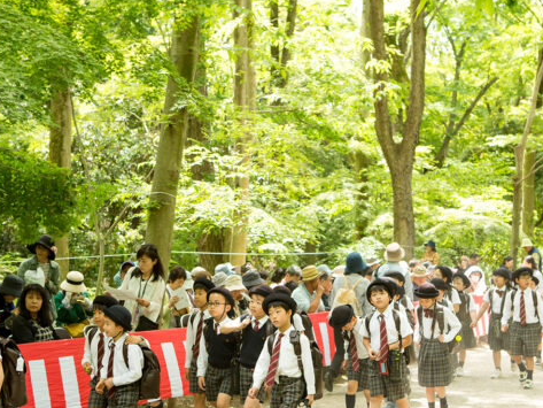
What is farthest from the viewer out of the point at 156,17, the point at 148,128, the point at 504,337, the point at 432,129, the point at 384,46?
the point at 432,129

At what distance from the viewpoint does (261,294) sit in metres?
8.19

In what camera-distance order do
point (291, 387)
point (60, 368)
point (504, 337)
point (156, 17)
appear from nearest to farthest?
point (291, 387), point (60, 368), point (156, 17), point (504, 337)

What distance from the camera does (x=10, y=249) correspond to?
69.1 feet

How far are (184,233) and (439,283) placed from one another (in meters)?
10.7

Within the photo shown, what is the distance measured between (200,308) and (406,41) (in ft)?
75.0

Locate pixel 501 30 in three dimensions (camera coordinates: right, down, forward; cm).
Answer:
(788, -595, 2735)

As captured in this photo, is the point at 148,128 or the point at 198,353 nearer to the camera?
the point at 198,353

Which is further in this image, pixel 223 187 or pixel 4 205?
pixel 223 187

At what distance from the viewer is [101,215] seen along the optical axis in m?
17.7

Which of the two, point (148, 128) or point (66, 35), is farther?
point (148, 128)

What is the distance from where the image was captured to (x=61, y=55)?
891 centimetres

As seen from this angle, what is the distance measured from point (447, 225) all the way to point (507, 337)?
10.9m

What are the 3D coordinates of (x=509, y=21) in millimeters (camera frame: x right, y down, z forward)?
(7785, -5974, 26102)

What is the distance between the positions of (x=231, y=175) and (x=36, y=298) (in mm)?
8358

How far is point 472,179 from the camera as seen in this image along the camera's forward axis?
25.5 metres

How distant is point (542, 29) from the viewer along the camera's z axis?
21610mm

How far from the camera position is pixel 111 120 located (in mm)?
19698

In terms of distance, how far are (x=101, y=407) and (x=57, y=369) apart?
62.3 inches

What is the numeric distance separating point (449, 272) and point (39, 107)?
684 centimetres

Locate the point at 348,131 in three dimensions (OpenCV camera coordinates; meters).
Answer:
(1.95, -1.83, 20.20)

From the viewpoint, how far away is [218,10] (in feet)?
42.3

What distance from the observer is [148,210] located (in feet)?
41.3
